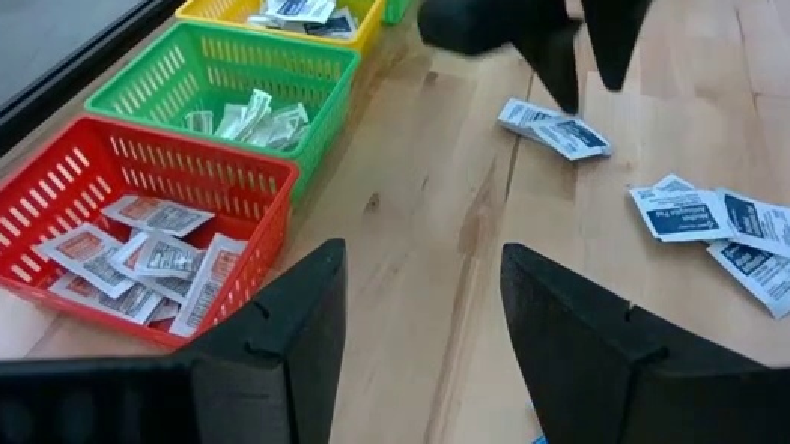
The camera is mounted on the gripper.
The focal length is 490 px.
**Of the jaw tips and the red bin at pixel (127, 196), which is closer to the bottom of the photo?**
the jaw tips

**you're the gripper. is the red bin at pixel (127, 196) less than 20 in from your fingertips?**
yes

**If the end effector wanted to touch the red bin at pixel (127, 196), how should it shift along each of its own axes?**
left 7.3 in; down 2.5 in; forward 8.2 in

